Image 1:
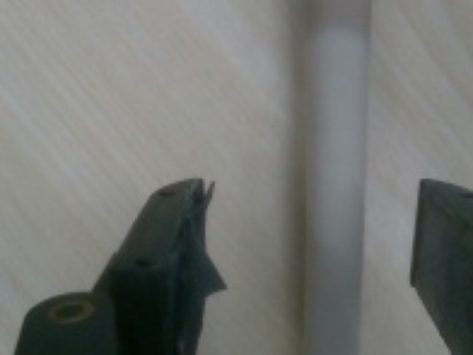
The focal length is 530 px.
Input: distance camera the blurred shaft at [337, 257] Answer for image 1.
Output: roughly 135 millimeters
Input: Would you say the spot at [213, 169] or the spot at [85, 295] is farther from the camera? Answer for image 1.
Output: the spot at [213, 169]
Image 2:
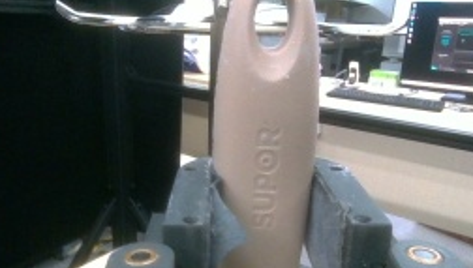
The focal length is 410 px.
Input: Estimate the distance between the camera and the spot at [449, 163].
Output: roughly 1493 millimeters
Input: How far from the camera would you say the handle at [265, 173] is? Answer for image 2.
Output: roughly 92 millimeters
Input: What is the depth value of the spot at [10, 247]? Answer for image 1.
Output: roughly 136 millimeters
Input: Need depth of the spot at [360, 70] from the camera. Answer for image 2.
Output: roughly 2020 millimeters
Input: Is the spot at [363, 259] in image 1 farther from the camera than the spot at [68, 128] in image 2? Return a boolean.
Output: false
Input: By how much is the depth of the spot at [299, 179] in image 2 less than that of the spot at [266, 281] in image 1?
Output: 44 millimeters
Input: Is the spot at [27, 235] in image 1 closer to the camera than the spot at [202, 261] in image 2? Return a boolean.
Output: false
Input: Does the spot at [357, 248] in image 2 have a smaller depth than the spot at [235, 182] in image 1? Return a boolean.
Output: true
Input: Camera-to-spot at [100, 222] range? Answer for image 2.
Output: roughly 1531 millimeters
